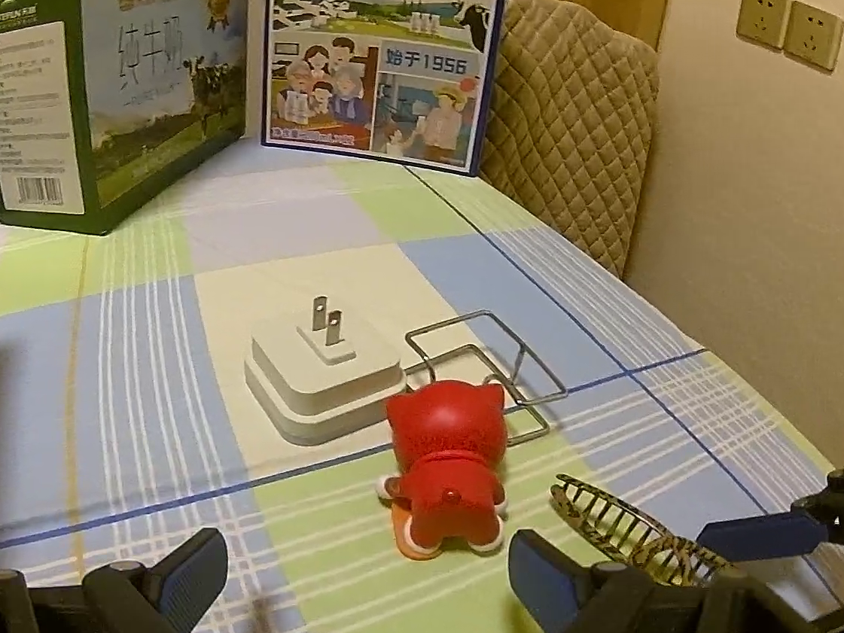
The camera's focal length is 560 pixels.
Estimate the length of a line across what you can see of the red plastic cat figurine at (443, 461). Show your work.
True size: about 6.8 cm
Edge pixels: (439, 551), (448, 380)
Size in the image = sqrt((448 - 439)^2 + (551 - 380)^2) = 171 px
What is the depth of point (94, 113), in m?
0.32
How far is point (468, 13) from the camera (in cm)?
41.1
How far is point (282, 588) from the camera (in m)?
0.19
